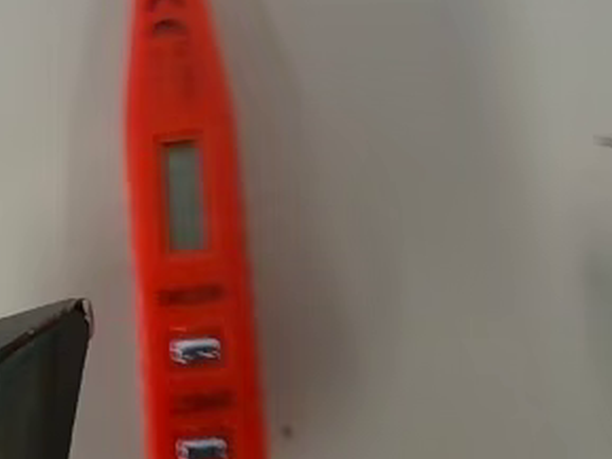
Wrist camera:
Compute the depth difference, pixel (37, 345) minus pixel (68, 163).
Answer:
-0.044 metres
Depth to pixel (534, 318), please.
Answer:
0.125 metres
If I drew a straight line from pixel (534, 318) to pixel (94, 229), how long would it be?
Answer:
0.068 metres
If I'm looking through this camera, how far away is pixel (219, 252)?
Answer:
0.116 metres
